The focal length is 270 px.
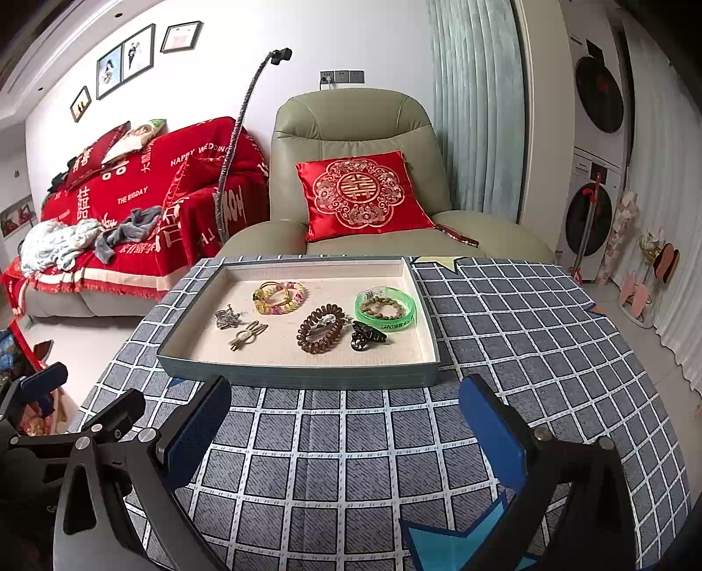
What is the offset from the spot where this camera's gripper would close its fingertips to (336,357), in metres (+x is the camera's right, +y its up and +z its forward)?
(-0.009, -0.023, 0.148)

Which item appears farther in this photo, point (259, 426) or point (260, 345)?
point (260, 345)

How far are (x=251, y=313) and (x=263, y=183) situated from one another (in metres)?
1.19

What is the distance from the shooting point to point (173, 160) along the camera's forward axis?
1186 millimetres

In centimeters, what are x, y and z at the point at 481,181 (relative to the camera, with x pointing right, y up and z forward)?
(57.3, 49.4, 94.3)

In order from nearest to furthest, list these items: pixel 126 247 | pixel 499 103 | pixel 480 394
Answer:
1. pixel 480 394
2. pixel 499 103
3. pixel 126 247

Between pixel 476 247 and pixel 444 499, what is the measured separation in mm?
689

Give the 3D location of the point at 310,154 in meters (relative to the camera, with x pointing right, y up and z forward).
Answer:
(-0.135, 0.597, 0.992)

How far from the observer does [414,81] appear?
119.2cm

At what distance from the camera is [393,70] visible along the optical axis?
1162 millimetres

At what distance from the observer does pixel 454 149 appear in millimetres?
1104

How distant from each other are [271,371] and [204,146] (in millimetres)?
1492

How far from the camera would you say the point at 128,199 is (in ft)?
4.05

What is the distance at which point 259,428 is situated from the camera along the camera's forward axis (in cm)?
21.1

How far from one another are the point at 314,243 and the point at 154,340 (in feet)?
1.96

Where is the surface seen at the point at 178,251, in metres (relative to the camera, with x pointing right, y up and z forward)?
(-0.572, 0.168, 0.802)

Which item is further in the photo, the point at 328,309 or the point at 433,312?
the point at 433,312

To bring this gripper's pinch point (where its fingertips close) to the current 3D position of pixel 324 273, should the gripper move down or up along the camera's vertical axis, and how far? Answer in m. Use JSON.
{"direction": "up", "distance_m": 0.076}

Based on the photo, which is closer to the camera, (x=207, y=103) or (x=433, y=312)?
(x=433, y=312)

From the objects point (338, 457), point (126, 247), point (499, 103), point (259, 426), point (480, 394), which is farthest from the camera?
point (126, 247)

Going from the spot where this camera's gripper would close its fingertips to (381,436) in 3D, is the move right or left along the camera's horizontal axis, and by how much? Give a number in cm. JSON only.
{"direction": "right", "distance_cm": 3.0}

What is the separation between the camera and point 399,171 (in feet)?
3.01

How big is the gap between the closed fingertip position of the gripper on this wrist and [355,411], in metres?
0.12

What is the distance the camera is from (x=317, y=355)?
0.921ft

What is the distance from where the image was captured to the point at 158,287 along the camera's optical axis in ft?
2.80

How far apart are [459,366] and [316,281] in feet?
0.79

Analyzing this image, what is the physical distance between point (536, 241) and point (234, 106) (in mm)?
1731
